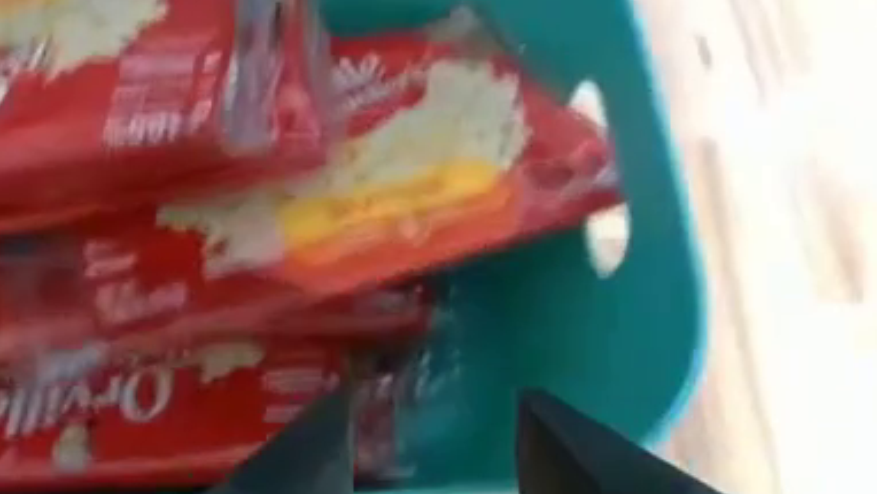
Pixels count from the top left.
| the bags located at column 102, row 171 left-right relation to gripper | left |
| TCP to the bags located at column 102, row 171 along tool axis (centimeters) | 7.8 |
